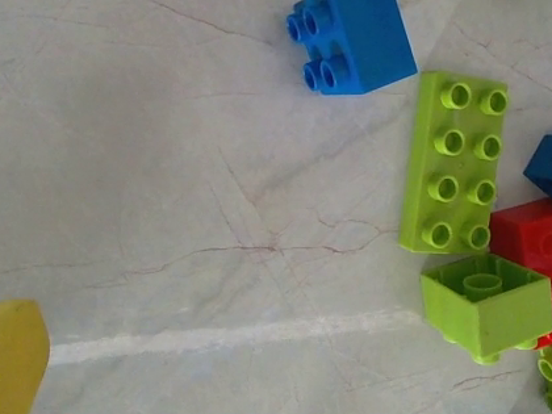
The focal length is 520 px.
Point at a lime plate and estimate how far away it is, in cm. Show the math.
Position in the image: (454, 163)
Opposite edges: (442, 254), (465, 75)
Apparent size = sqrt((465 - 442)^2 + (254 - 75)^2) = 180 px
Physical size ≈ 6.3 cm
Distance = focal length * physical size / apparent size = 520 * 6.3 / 180 = 18.2 cm
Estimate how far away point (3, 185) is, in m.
0.145
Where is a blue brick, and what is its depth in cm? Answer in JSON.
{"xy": [352, 30], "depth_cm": 14.2}
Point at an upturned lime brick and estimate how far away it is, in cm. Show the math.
Position in the image: (488, 301)
Opposite edges: (432, 325), (550, 286)
Apparent size = sqrt((550 - 432)^2 + (325 - 286)^2) = 124 px
Physical size ≈ 4.2 cm
Distance = focal length * physical size / apparent size = 520 * 4.2 / 124 = 17.6 cm
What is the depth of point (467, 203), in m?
0.182
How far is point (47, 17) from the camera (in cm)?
14.6
